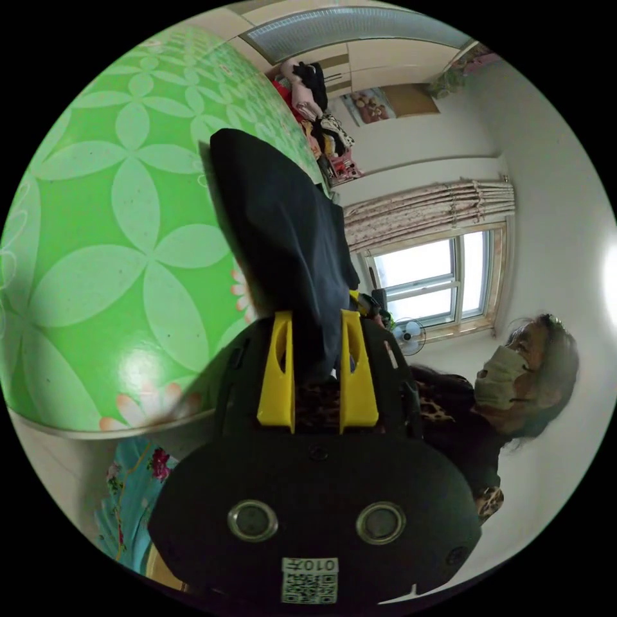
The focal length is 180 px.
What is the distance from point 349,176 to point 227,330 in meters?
2.091

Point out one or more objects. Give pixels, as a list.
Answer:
- black pants [283, 238]
- green table [103, 256]

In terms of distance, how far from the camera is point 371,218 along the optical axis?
1.595m

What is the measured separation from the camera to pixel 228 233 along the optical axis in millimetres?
124

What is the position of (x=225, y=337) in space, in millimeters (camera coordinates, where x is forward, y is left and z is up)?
(111, 55, -14)

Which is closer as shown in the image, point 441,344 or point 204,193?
point 204,193

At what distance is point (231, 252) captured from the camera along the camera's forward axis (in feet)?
0.410

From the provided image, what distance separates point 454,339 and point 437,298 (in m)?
0.803

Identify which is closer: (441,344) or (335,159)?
(335,159)

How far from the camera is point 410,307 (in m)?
2.695

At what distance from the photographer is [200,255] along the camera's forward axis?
0.099 m

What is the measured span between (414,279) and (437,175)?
1.548 m

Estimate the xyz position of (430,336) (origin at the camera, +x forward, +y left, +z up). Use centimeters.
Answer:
(262.3, -202.8, -35.7)

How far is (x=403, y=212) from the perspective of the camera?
1474mm

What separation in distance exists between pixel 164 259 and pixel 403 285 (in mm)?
2944

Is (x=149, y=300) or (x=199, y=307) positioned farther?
(x=199, y=307)

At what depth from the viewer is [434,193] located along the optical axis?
4.258 feet

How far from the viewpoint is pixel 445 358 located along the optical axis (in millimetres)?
2382
